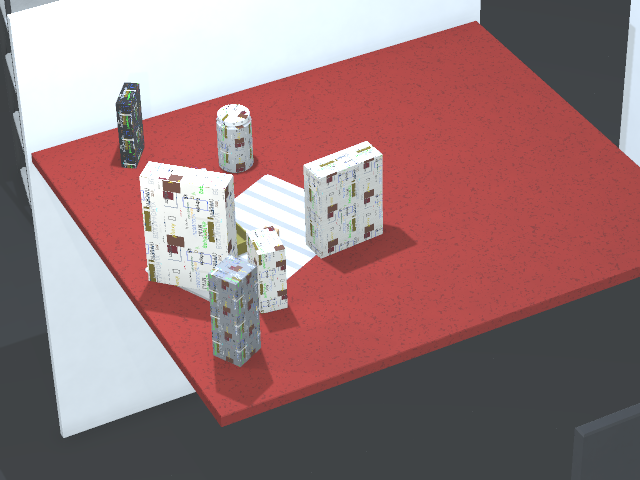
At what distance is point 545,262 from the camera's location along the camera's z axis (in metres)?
4.647

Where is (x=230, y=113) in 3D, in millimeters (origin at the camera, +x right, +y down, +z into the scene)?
(-209, -295, 4877)

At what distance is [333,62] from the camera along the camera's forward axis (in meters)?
5.313

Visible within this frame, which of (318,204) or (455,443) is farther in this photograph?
(455,443)

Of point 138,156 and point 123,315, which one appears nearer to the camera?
point 138,156

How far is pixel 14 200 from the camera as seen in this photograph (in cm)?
644.2

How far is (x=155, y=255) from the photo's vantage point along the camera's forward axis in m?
4.571

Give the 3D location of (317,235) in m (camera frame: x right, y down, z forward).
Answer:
(-0.006, -0.010, 4.645)

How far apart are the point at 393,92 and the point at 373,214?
1.971ft

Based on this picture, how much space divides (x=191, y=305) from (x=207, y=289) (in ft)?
0.191

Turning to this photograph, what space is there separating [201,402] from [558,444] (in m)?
0.971

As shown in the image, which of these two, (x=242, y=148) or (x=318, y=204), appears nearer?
(x=318, y=204)

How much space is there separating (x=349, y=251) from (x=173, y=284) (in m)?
0.405

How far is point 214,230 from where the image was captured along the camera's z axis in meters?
4.478

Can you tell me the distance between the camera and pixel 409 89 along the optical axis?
5211mm

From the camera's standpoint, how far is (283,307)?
4533 millimetres

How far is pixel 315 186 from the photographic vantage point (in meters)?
4.566

